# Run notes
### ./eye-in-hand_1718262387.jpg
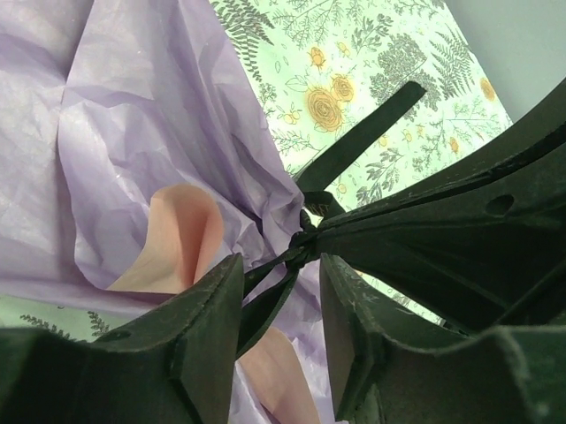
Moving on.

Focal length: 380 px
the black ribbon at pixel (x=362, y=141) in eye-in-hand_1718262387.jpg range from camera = 37 cm
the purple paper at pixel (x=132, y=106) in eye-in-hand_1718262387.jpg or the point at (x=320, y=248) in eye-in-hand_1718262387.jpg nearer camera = the point at (x=320, y=248) in eye-in-hand_1718262387.jpg
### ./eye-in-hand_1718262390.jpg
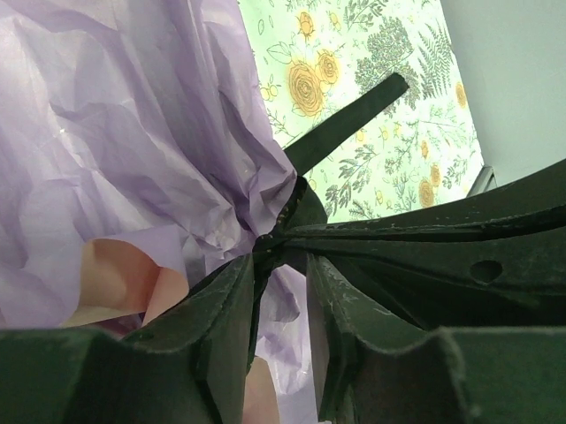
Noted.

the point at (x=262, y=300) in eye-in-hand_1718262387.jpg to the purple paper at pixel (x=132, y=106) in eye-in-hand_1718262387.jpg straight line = 12 cm
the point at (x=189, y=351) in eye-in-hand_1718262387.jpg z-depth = 6 cm
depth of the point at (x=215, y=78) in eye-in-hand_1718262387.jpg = 21 cm
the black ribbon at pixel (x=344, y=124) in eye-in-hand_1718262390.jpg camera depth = 33 cm
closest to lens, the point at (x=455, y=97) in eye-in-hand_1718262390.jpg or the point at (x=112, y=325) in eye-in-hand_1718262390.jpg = the point at (x=112, y=325) in eye-in-hand_1718262390.jpg
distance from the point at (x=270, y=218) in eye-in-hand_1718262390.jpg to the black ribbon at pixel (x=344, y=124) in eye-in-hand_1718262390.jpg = 18 cm
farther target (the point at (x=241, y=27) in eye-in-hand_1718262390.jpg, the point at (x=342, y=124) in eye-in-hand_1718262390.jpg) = the point at (x=342, y=124) in eye-in-hand_1718262390.jpg
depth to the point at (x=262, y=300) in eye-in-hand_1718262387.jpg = 17 cm
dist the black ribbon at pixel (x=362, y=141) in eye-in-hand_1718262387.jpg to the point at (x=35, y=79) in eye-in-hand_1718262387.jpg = 27 cm
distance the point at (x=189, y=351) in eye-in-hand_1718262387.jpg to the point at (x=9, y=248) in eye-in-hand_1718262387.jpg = 15 cm
